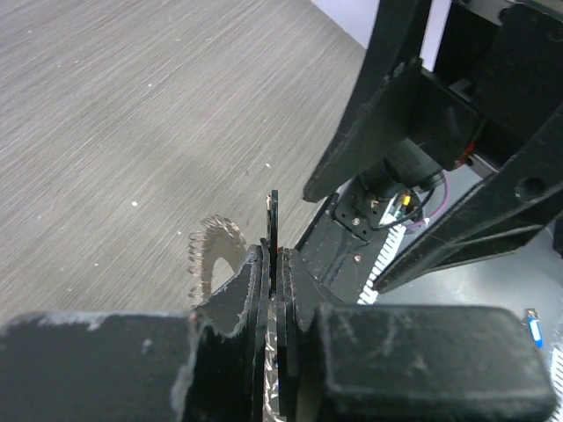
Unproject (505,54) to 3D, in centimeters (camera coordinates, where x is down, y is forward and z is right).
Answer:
(-6.3, 13.5, 8.8)

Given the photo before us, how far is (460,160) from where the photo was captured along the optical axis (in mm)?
189

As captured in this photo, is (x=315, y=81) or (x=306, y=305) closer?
(x=306, y=305)

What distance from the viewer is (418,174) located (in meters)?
0.428

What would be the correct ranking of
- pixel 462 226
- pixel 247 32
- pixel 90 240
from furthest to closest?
pixel 247 32 > pixel 90 240 > pixel 462 226

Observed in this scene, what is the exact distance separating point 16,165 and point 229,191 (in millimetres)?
237

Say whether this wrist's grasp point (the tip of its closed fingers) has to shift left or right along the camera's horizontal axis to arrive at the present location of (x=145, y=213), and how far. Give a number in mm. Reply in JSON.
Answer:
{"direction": "left", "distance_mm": 158}

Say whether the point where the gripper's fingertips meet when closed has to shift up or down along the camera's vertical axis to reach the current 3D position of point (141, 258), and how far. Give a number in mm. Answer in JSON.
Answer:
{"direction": "down", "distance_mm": 34}

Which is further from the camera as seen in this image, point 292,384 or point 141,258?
point 141,258

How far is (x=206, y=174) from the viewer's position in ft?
1.483

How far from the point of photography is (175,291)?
15.36 inches

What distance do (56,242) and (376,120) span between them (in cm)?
35.0

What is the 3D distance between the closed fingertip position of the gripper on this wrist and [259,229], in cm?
30.6

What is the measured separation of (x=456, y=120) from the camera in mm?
172

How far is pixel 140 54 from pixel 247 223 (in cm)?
28.1

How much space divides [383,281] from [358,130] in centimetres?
7.7

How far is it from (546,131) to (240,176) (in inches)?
15.04

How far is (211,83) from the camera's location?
1.652 ft

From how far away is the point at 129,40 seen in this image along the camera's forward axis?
477mm

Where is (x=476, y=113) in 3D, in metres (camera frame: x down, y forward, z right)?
(-0.046, 0.159, 0.090)

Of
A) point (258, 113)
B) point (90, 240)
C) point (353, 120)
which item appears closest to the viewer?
point (353, 120)

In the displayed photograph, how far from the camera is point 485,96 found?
152 millimetres

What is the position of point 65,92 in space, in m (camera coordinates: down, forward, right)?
(-0.147, 0.419, -0.266)

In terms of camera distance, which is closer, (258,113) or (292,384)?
(292,384)

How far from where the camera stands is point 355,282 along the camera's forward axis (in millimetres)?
477

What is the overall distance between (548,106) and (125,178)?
0.403m

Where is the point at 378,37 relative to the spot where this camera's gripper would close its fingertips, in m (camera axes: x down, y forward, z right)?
(-0.099, 0.009, 0.048)
